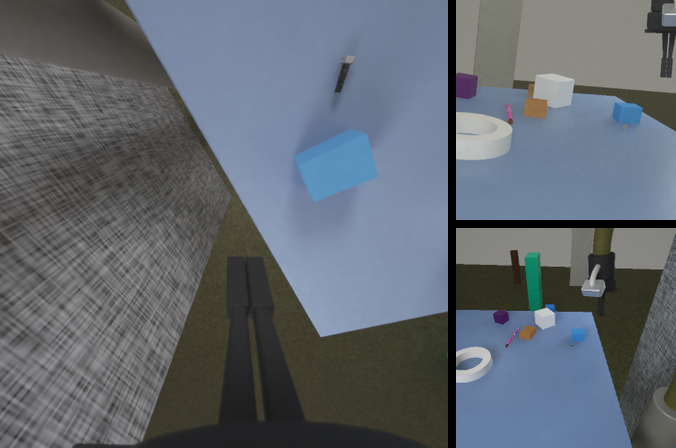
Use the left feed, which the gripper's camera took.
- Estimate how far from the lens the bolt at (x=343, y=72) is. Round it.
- ~0.14 meters
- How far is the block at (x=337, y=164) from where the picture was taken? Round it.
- ~0.15 meters
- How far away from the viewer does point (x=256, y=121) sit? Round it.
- ~0.17 meters
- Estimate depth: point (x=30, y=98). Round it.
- ~0.35 meters
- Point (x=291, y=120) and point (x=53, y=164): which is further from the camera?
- point (x=53, y=164)
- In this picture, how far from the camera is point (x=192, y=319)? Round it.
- ~1.61 meters
